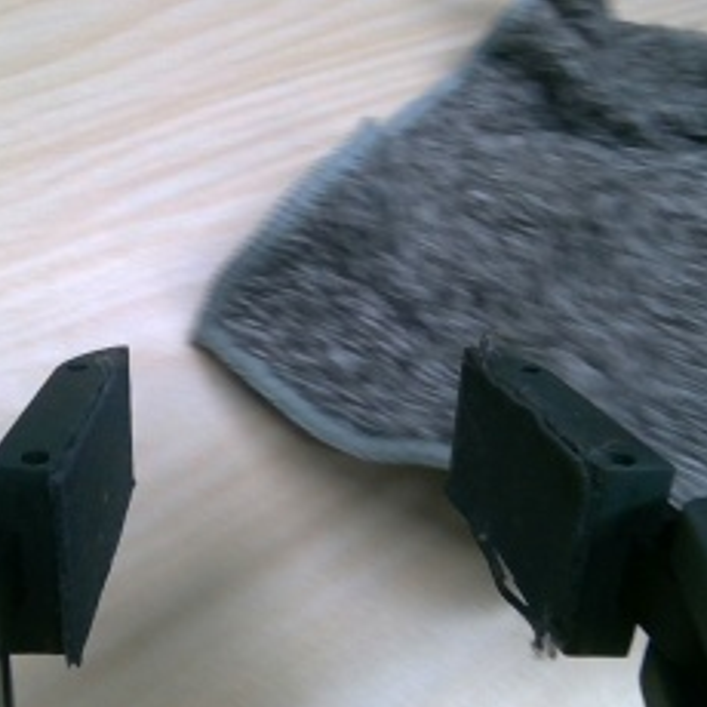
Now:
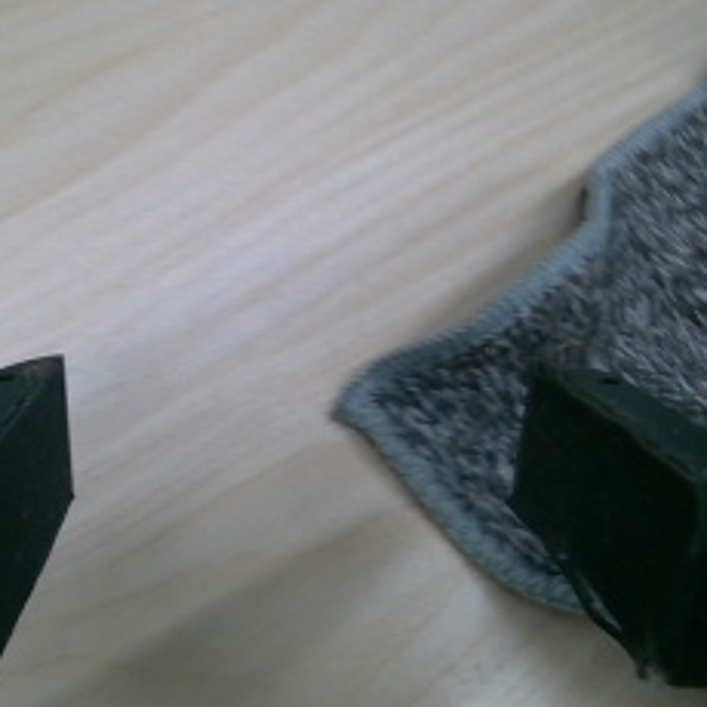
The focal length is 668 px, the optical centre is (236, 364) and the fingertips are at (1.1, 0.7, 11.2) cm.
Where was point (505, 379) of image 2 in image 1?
[321, 274]
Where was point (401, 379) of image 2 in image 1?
[233, 297]
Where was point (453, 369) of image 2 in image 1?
[269, 274]
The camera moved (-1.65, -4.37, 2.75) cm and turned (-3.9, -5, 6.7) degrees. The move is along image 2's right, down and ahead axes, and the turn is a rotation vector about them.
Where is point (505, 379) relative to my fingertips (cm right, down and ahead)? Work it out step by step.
Same point in image 1: (321, 274)
Lens distortion: small
With the camera's turn undone = (321, 274) rotated by (3.9, 5, -6.7) degrees = (368, 213)
Parallax in y = 213 - 379 = -166 px
Pixels from centre = 213 - 364 = -151 px
Depth = (focal length × move down - pixels from centre × move ahead) / parallax = (668 × (-4.37) - (-151) × 2.75) / (-166) = (-2919.16 - (-415.25)) / (-166) = -2503.91 / (-166) = 15.1 cm
Right of the camera = (x - centre x) × depth / focal length = (505 - 236) × 15.1 / 668 = 6.1 cm
Down from the camera = (y - centre y) × depth / focal length = (379 - 364) × 15.1 / 668 = 0.3 cm
From the fingertips = (right, down, depth) - fingertips = (6.1, 0.3, 15.1) - (1.1, 0.7, 11.2) = (5.0, -0.4, 3.9) cm
Is that point where the fingertips would close? no
